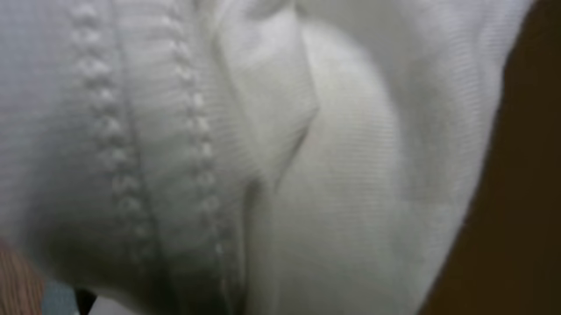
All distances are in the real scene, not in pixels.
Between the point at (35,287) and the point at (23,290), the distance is 8 millimeters.
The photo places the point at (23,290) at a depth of 234 millimeters.
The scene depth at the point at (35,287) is 238 millimeters.
